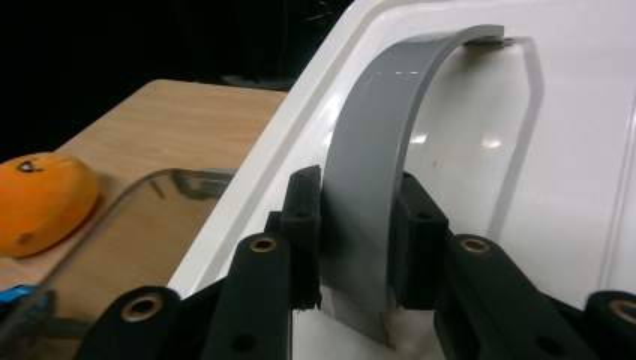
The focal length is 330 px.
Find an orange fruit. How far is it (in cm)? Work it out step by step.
Position in the image: (41, 198)
Opposite edges: (51, 153), (51, 246)
Size in the image = 246 - 153 = 93 px
Real size ≈ 11.8 cm
Distance from the camera = focal length * real size / size in the image = 330 * 11.8 / 93 = 41.9 cm
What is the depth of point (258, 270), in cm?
6.4
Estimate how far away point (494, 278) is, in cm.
6.2
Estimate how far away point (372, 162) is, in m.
0.087
